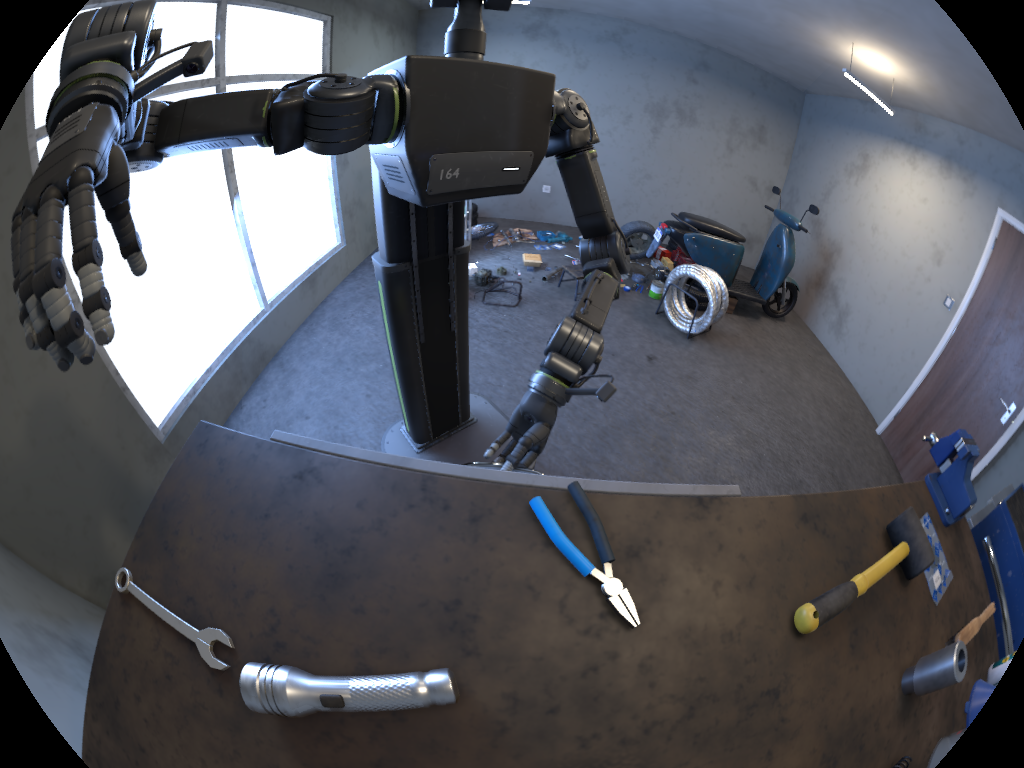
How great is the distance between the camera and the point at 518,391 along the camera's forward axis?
1.67 metres

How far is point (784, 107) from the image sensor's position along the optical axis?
7.052 feet

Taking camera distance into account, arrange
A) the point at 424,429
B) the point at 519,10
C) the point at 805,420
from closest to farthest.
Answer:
1. the point at 424,429
2. the point at 805,420
3. the point at 519,10

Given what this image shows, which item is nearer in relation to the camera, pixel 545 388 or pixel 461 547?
pixel 461 547

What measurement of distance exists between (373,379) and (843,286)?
4.03 meters

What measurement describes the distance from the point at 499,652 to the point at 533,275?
264.6 centimetres

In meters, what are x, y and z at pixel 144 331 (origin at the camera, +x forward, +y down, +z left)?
(0.828, -0.218, 1.527)

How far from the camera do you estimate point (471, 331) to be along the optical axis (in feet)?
6.59

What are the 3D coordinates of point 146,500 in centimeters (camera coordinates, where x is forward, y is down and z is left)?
(78.9, 48.7, 152.9)

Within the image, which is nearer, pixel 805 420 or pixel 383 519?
pixel 383 519

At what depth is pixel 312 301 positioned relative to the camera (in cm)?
206.7

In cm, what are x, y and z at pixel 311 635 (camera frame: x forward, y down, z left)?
(19.6, 20.7, 16.5)

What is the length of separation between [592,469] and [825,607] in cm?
119.1

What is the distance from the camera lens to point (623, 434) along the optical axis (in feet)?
4.98

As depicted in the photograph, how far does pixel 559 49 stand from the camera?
2309 millimetres

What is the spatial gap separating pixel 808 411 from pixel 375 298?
311.7 cm

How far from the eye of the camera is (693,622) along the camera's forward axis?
22.5 centimetres

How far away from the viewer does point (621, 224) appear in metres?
3.64

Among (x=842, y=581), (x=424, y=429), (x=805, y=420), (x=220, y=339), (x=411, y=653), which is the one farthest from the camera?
(x=805, y=420)

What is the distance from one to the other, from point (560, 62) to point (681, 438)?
3.69 m

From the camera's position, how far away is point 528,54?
2381mm

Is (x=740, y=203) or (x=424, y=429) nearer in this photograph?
(x=424, y=429)

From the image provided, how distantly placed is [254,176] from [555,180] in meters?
3.06
